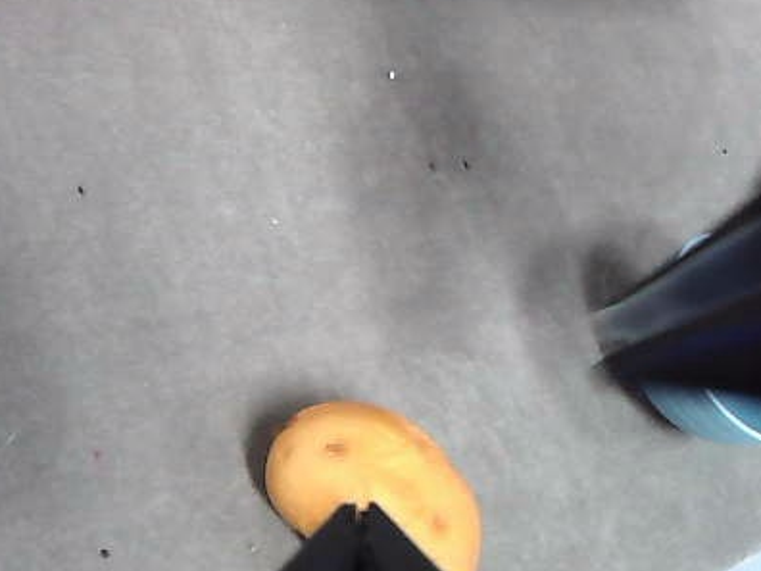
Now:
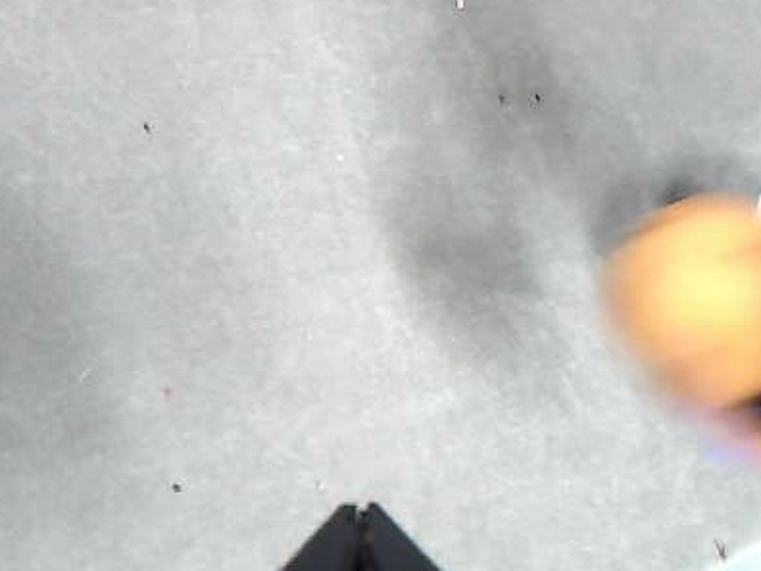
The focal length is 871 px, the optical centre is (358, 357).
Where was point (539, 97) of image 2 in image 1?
[467, 164]
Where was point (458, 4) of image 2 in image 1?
[389, 75]
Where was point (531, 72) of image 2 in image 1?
[459, 140]
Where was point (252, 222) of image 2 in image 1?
[186, 284]
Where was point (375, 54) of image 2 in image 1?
[310, 122]
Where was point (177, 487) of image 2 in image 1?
[105, 552]
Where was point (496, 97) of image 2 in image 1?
[426, 164]
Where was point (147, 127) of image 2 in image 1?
[81, 191]
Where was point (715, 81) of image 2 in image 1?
[634, 151]
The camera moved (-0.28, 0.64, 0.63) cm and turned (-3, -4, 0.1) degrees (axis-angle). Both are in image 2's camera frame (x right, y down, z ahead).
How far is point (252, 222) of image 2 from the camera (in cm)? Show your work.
Same point in image 1: (186, 284)
Lens distortion: small
With the camera's turn undone = (186, 284) rotated by (3, 4, -0.1) degrees = (247, 239)
Disparity in y = 239 - 222 = 17 px
Pixels from centre = 239 - 357 = -118 px
Depth = (focal length × move down - pixels from centre × move ahead) / disparity = (871 × 0.64 - (-118) × 0.63) / 17 = (557.44 - (-74.34)) / 17 = 631.78 / 17 = 37.2 cm
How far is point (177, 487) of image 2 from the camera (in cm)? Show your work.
Same point in image 1: (105, 552)
Lens distortion: small
With the camera's turn undone = (105, 552) rotated by (3, 4, -0.1) degrees = (172, 502)
Disparity in y = 502 - 487 = 15 px
Pixels from centre = 502 - 357 = 145 px
Depth = (focal length × move down - pixels from centre × move ahead) / disparity = (871 × 0.64 - 145 × 0.63) / 15 = (557.44 - 91.35) / 15 = 466.09 / 15 = 31.1 cm
